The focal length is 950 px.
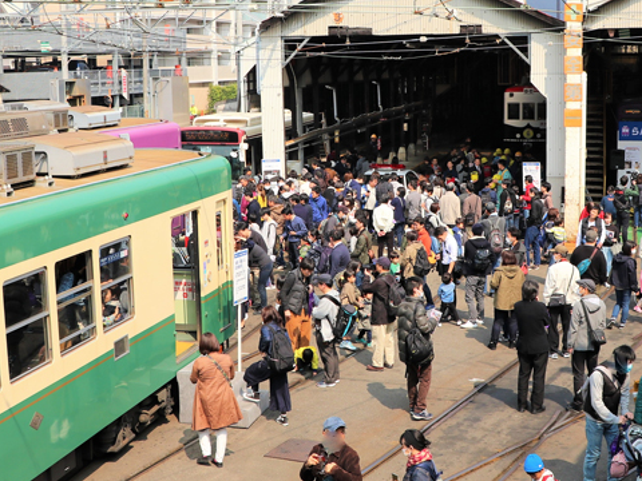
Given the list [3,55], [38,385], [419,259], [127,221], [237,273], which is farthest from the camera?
[3,55]

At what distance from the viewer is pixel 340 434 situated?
253 inches

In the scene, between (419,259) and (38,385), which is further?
(419,259)

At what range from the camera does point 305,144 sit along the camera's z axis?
29.2 meters

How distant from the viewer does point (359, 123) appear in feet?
117

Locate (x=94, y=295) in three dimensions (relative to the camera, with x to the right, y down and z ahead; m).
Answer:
(-1.96, 0.48, 8.17)

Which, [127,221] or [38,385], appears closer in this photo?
[38,385]

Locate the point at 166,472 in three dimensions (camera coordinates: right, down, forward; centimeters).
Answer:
(-145, 218, 897)

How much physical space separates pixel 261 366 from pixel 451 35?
1606 cm

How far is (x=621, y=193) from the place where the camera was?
1812 cm

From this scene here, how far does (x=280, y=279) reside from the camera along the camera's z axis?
14020 millimetres

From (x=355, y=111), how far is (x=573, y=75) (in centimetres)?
1649

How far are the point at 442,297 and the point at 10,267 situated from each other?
8.30 meters

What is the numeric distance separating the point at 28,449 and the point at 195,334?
3703mm

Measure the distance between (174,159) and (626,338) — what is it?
22.4 feet

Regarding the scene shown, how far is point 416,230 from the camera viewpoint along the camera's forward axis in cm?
1456

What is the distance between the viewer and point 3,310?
273 inches

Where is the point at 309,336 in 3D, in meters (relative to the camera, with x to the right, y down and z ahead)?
(-0.14, 1.19, 11.88)

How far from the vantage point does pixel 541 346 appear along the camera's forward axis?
10217mm

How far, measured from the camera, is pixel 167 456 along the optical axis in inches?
368

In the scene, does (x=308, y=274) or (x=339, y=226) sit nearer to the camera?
(x=308, y=274)

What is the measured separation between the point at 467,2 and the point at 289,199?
345 inches

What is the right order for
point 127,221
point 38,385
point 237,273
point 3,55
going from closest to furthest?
1. point 38,385
2. point 127,221
3. point 237,273
4. point 3,55
